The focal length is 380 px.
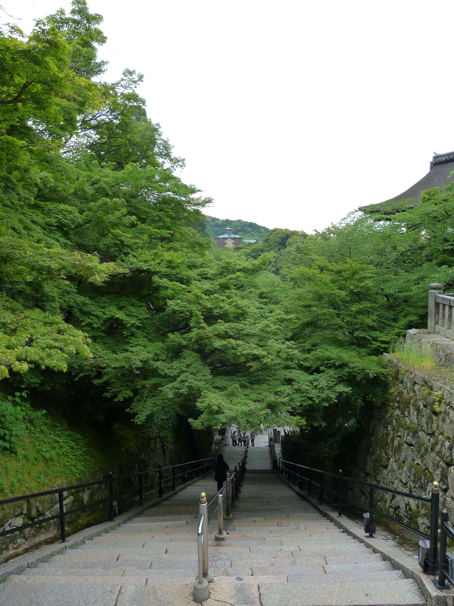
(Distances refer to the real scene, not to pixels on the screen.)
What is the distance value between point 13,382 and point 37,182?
13.4 feet

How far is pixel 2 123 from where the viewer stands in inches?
215

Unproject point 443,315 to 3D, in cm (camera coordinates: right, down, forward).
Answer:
(503, 29, 888)

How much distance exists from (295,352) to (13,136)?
6.44 m

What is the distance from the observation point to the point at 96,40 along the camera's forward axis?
14.5m

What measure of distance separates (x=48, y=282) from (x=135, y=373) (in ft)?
8.52

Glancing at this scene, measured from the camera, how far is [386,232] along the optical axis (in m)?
11.7

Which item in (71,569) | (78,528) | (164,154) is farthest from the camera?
(164,154)

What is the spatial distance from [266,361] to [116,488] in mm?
5016

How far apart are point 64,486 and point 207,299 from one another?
178 inches

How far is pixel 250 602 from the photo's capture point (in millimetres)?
3182

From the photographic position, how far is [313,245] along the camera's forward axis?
1420 centimetres

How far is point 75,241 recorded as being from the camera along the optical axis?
8859 mm

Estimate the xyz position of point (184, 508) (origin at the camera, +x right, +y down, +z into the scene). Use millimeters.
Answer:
(-1002, 4819, 9016)

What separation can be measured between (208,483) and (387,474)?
23.7ft

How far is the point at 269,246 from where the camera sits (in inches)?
1921

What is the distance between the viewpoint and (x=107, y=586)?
337 centimetres

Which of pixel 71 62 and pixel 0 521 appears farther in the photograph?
pixel 71 62

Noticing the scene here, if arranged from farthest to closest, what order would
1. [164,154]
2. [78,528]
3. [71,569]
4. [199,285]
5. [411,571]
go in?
[164,154]
[199,285]
[78,528]
[71,569]
[411,571]

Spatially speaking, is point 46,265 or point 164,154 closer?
point 46,265

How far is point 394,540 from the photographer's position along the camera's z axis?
250 inches

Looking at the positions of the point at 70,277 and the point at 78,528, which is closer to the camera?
the point at 78,528

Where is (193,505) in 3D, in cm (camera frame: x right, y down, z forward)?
(-82, 495, 941)
